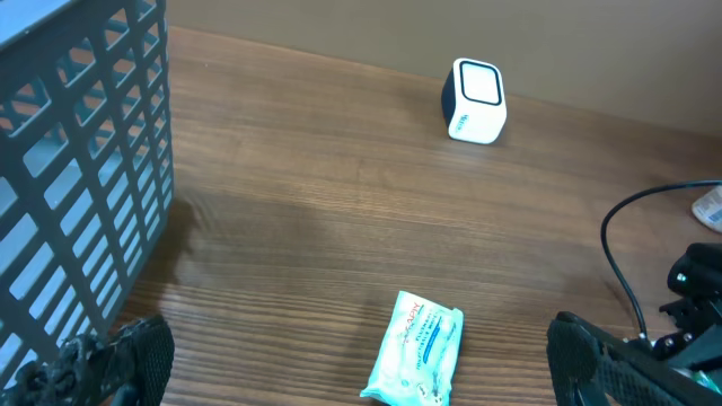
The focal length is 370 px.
Of the spot at <167, 287> and the spot at <519, 218>, the more distant from the viewpoint is the spot at <519, 218>.
In the real scene, the spot at <50, 277> and the spot at <519, 218> are separated by 50.7 cm, point to point.
Taking depth into account, the spot at <678, 155> and the spot at <167, 287> are 95.8 cm apart.
